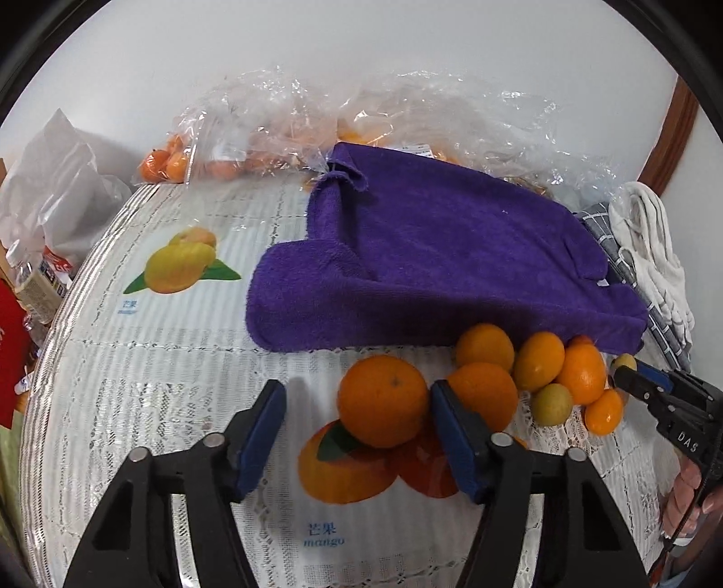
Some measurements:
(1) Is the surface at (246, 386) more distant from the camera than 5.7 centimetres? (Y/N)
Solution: Y
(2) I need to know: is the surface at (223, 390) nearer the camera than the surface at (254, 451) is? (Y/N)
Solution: N
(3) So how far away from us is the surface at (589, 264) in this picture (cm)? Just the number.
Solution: 24.4
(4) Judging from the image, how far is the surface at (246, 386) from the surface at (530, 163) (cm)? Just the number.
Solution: 40.8
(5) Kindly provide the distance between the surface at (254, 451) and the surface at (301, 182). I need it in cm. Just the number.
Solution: 23.9
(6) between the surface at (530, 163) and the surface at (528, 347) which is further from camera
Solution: surface at (530, 163)
